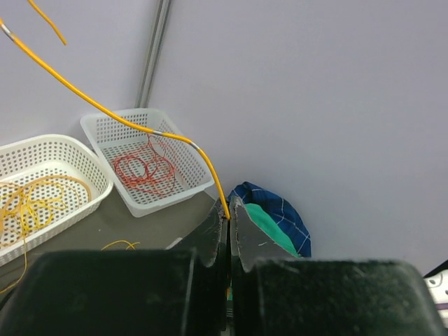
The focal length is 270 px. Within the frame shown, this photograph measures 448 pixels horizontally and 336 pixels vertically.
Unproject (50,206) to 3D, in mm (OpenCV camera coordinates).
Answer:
(-421, 91, 644)

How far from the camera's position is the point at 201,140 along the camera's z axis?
861 millimetres

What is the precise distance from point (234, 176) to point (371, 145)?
396mm

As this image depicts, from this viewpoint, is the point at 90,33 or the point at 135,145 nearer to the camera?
the point at 90,33

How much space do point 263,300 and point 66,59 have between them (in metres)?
0.73

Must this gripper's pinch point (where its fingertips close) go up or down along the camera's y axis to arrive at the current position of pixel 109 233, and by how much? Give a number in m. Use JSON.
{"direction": "down", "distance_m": 0.139}

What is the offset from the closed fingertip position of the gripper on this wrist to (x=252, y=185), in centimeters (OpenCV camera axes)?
(6.8, 2.8, 62.0)

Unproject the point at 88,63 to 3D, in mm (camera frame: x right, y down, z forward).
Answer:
(-341, -255, 662)

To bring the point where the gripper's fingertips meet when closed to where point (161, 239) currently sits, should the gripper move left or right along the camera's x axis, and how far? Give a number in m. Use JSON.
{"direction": "left", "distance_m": 0.172}

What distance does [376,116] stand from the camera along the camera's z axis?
1.900 feet

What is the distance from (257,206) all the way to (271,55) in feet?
1.19

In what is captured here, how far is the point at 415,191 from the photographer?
0.60 m

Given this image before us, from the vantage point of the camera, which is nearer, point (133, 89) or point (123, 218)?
point (123, 218)

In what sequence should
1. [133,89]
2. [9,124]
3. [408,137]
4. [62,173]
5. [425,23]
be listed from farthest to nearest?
[133,89] → [62,173] → [9,124] → [408,137] → [425,23]

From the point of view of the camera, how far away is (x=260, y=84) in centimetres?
68.5

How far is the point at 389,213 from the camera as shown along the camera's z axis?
2.132 feet

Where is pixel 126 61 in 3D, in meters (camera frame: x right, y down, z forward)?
(-0.281, -0.297, 0.759)

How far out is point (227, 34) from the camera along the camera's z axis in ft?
2.21

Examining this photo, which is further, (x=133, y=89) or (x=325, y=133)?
(x=133, y=89)

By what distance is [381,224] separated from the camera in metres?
0.67

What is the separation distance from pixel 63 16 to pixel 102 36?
10.7 centimetres

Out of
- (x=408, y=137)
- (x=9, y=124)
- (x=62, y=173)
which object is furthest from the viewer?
(x=62, y=173)

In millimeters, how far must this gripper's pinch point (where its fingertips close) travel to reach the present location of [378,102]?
545

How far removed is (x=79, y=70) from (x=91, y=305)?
0.76 m

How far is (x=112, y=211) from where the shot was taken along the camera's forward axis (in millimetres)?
704

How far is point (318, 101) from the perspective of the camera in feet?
2.06

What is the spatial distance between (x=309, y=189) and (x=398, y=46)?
0.38m
